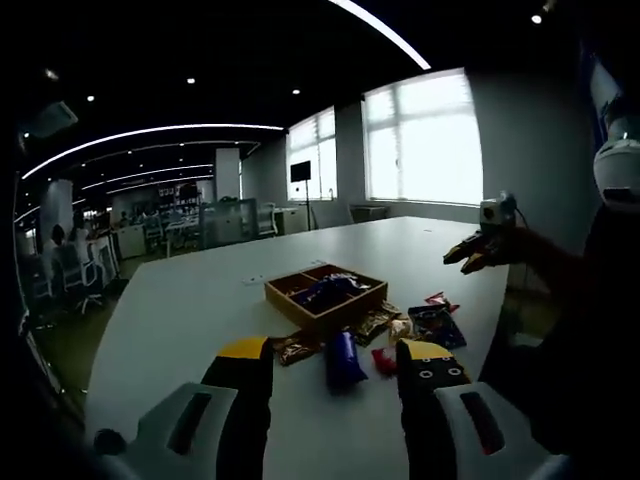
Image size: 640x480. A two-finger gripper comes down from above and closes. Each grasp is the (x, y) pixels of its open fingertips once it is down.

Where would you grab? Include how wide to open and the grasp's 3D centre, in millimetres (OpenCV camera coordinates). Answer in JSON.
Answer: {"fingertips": [[318, 359], [363, 353]], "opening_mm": 66, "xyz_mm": [13, 165, 272]}

